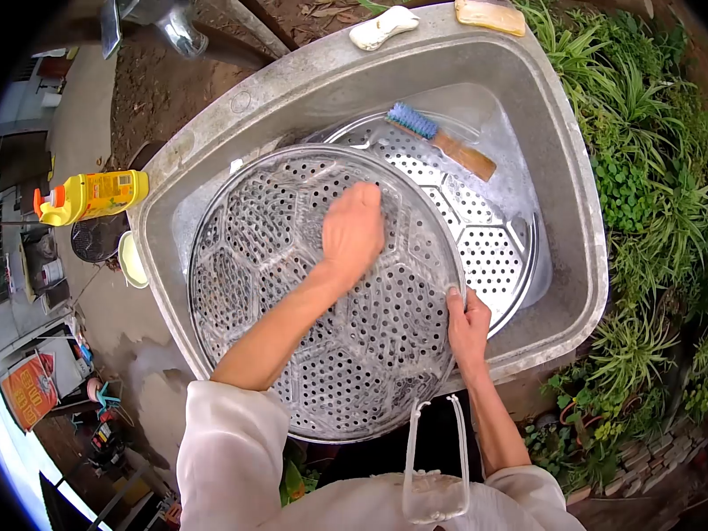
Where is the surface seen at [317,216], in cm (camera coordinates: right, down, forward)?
(-5.1, -6.8, 37.7)

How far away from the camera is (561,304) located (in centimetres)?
36.9

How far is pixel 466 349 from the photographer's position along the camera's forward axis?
12.83 inches

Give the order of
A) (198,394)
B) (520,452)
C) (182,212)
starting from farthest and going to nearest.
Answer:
(182,212) > (520,452) > (198,394)

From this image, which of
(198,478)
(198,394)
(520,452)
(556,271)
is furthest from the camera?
(556,271)

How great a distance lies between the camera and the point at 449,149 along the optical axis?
16.39 inches

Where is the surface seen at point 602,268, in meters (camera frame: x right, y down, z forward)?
(0.363, -0.003, 0.278)

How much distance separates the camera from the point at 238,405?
0.715 feet

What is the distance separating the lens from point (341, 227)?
0.35 metres

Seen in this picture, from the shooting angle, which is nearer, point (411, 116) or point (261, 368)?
point (261, 368)

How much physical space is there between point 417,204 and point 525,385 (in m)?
1.28

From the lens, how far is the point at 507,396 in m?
1.15

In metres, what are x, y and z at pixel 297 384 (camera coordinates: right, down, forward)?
(-0.102, 0.206, 0.439)

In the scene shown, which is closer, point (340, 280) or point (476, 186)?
point (340, 280)

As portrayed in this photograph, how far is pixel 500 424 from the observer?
0.28 meters

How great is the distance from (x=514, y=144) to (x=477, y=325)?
326mm

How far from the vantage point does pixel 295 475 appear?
3.172 ft

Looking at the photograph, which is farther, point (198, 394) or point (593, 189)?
point (593, 189)

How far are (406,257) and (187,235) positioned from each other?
45.3 cm

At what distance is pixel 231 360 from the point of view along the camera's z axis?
10.10 inches

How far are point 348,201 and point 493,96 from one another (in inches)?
13.26

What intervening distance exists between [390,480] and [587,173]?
47.7cm

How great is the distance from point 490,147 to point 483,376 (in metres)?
0.38
